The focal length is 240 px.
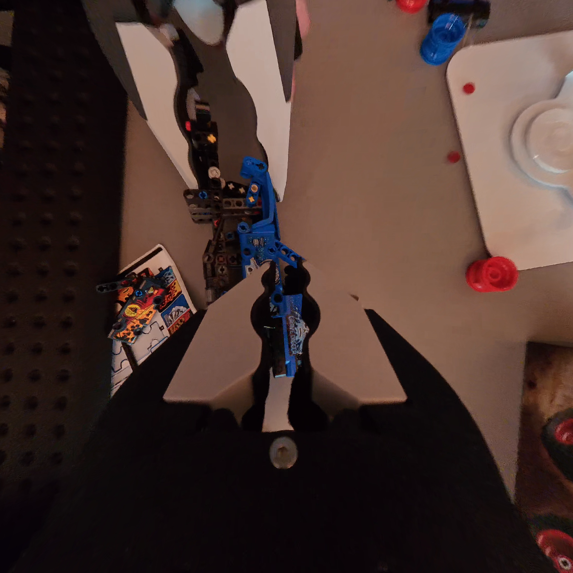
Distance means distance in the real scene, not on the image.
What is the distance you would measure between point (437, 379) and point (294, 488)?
50 mm

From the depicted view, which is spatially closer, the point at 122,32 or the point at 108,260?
the point at 122,32

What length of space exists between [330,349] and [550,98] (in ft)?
1.173

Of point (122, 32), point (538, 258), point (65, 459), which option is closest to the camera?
point (122, 32)

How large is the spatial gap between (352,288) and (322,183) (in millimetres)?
105

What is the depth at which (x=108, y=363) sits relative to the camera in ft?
0.686

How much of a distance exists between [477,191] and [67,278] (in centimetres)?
37.6

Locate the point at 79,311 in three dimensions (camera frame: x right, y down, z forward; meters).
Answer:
(-0.170, 0.021, 0.198)

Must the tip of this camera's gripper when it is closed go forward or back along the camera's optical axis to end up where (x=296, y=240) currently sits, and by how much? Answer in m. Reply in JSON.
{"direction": "forward", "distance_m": 0.075}

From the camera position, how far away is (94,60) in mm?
215

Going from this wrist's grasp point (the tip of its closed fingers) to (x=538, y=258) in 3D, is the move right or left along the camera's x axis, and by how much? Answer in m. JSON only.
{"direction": "right", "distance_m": 0.236}

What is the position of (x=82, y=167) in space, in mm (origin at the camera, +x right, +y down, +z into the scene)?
(-176, -103, 208)

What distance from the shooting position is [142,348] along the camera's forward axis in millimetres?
218

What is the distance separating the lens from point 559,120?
226mm

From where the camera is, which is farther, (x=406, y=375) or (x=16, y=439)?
(x=16, y=439)

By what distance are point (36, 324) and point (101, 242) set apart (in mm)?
84

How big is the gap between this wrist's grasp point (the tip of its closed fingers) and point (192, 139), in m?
0.102

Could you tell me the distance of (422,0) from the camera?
0.775ft

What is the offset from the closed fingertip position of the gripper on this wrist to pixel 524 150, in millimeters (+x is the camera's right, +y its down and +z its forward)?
(225, -114, 75)

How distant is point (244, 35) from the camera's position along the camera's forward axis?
0.393 ft

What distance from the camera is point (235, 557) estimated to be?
3.7 centimetres

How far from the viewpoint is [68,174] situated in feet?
0.678

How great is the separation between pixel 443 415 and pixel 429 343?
188 mm

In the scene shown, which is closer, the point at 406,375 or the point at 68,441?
the point at 406,375

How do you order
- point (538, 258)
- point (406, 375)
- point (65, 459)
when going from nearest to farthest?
point (406, 375)
point (65, 459)
point (538, 258)

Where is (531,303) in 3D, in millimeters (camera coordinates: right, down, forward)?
(229, 16, 225)

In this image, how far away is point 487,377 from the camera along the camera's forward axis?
0.722ft
